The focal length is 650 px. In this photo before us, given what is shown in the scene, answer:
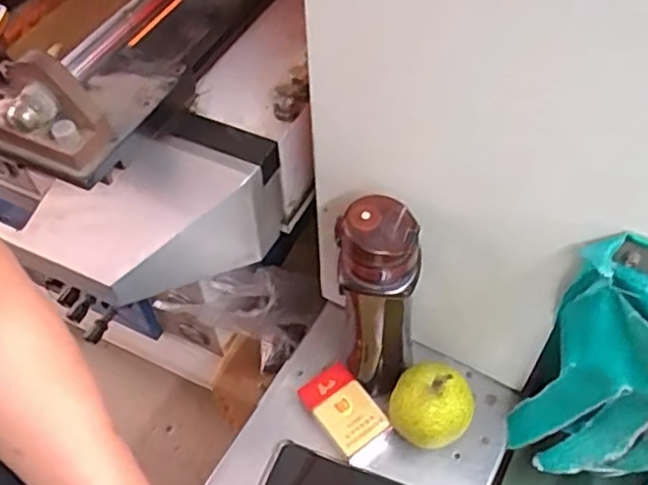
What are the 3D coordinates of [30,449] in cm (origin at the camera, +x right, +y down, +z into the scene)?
(-17.4, 12.3, 38.8)

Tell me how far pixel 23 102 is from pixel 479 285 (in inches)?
16.83

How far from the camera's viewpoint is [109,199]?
62.8cm

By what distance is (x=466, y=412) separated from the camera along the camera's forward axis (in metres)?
0.609

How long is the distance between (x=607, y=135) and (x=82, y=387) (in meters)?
0.393

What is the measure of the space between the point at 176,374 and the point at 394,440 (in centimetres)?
82.3

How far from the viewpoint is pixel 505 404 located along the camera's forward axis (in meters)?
0.675

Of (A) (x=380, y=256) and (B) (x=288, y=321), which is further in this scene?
(B) (x=288, y=321)

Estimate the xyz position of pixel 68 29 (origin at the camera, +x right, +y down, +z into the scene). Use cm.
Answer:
(-30.6, -25.5, 78.1)

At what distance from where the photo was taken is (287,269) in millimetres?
1058

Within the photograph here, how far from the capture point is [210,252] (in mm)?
618

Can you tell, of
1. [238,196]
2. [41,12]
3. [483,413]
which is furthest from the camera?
[41,12]

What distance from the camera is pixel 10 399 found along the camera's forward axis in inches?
14.72

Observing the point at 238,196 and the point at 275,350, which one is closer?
the point at 238,196

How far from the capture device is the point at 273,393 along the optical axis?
0.692 m

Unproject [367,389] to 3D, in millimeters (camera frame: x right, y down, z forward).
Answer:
(44, 151, 671)

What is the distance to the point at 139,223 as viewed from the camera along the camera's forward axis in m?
0.615

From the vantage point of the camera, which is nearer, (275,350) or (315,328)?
(315,328)

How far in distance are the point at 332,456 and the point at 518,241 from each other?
0.276 meters

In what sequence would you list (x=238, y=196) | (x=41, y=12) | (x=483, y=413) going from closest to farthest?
(x=238, y=196), (x=483, y=413), (x=41, y=12)

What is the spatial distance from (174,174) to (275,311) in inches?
17.37

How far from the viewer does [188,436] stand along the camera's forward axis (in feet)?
4.322

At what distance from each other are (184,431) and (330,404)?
75.6cm
